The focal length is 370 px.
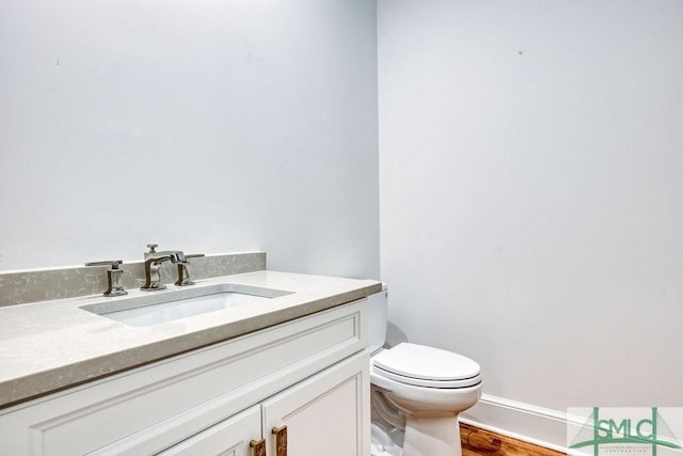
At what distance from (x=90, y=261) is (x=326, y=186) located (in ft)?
3.34

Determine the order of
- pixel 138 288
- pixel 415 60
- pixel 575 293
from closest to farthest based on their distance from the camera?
pixel 138 288 → pixel 575 293 → pixel 415 60

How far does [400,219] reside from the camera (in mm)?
2059

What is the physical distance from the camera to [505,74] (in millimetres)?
1734

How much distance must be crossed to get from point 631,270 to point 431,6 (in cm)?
157

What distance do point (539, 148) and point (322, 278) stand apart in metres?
1.20

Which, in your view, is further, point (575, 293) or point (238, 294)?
point (575, 293)

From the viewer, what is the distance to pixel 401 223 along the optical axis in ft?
6.74

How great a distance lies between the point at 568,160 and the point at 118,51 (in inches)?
67.5

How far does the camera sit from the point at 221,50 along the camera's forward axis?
129 centimetres

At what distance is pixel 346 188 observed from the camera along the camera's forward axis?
1.87m

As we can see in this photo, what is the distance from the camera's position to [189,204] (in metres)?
1.18

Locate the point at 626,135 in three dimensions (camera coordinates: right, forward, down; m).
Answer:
(1.15, 1.48, -0.37)

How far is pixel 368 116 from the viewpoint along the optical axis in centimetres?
205

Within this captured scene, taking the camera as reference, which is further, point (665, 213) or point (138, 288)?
point (665, 213)

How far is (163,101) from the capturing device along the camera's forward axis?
1.12 metres

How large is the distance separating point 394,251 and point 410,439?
0.95 meters

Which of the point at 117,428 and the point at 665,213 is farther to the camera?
the point at 665,213

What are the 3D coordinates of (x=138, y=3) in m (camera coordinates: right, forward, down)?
(-0.59, 1.06, -0.65)

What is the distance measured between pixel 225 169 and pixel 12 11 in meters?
0.64

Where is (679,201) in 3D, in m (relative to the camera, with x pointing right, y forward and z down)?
(1.29, 1.40, -0.10)

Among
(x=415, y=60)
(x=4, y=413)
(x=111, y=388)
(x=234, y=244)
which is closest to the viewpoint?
(x=4, y=413)

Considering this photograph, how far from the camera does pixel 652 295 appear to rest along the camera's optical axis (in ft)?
4.76
